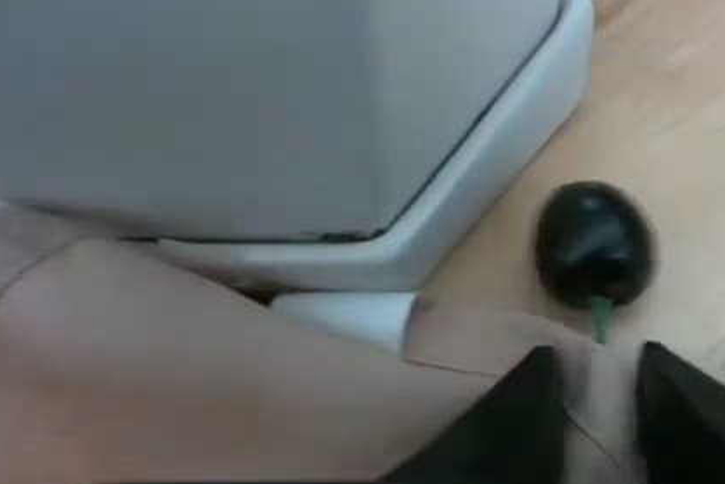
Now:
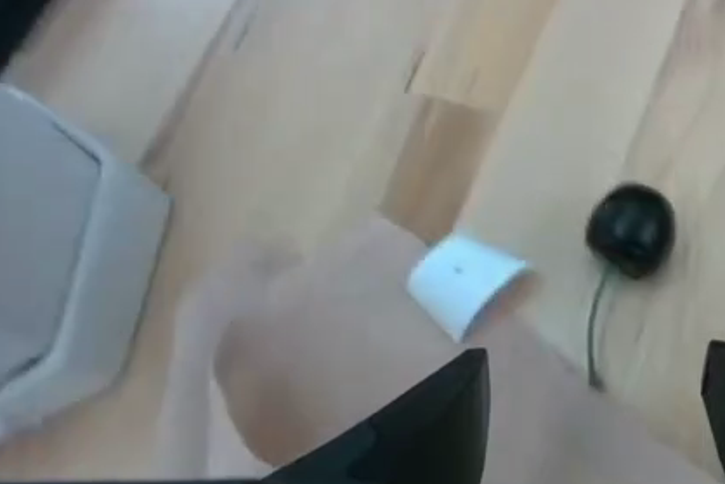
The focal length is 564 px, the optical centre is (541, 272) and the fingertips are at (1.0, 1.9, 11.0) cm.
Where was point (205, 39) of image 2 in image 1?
out of view
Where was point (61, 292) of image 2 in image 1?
[433, 169]
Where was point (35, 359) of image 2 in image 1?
[359, 240]
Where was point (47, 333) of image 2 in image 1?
[396, 212]
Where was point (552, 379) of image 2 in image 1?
out of view
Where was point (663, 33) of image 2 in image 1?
out of view
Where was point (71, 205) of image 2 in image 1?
[506, 54]
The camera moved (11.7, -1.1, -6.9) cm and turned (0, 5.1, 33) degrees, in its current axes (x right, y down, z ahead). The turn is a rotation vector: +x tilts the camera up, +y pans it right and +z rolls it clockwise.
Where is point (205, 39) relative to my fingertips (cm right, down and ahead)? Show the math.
Same point in image 1: out of view, so can't triangulate
Depth by eye ≈ 22.5 cm
Right of the camera ≈ -13.6 cm
Down from the camera ≈ -9.5 cm
From the fingertips = (right, down, depth) − fingertips = (-13.6, -9.5, 22.5) − (1.0, 1.9, 11.0) = (-14.6, -11.4, 11.5) cm
Between the fingers? no
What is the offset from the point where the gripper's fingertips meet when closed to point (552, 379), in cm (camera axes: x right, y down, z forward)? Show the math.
Same point in image 1: out of view, so can't triangulate
Depth by eye ≈ 15.8 cm
Right of the camera = (x − centre x) × depth / focal length = (552 − 541) × 15.8 / 564 = 0.3 cm
Down from the camera = (y − centre y) × depth / focal length = (379 − 272) × 15.8 / 564 = 3.0 cm
From the fingertips = (right, down, depth) − fingertips = (0.3, 3.0, 15.8) − (1.0, 1.9, 11.0) = (-0.7, 1.1, 4.8) cm
Between the fingers? no
